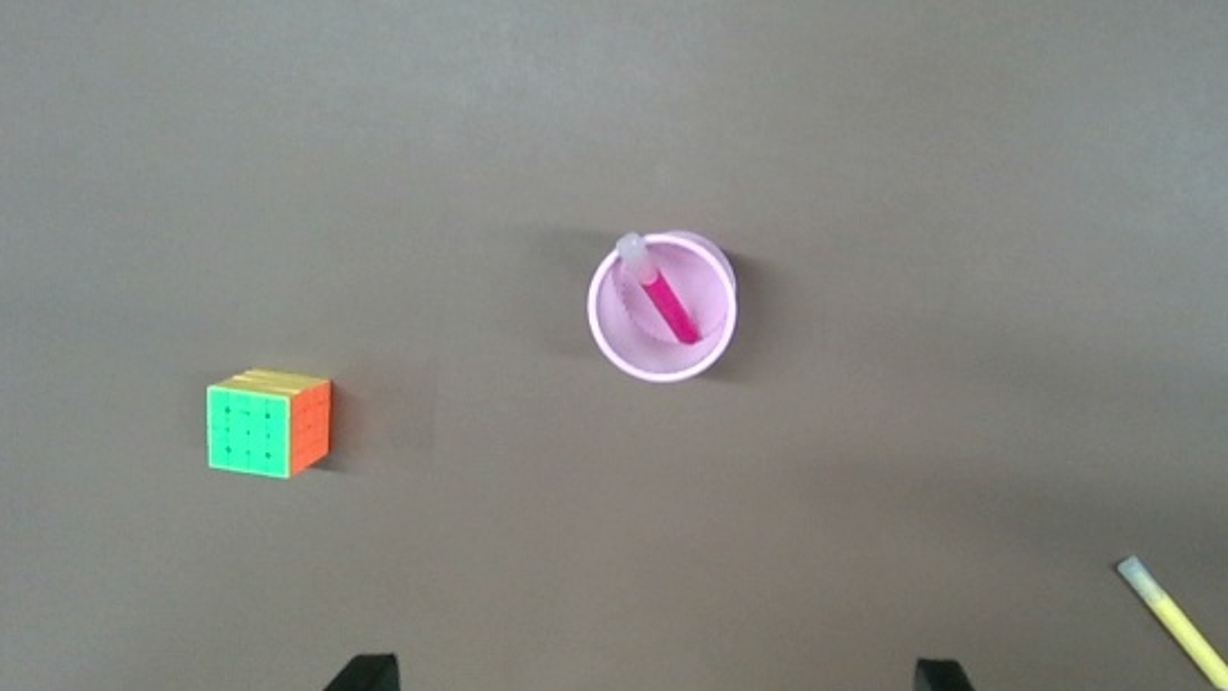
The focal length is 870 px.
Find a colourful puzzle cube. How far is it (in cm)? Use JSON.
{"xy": [268, 417], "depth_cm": 60.2}
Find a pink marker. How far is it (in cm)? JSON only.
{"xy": [633, 250], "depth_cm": 51.0}
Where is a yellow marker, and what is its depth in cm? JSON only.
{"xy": [1172, 620], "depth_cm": 64.5}
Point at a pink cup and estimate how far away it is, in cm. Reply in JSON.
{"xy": [633, 338], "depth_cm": 58.9}
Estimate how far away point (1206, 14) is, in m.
0.560
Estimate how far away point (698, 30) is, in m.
0.582
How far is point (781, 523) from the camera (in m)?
0.657
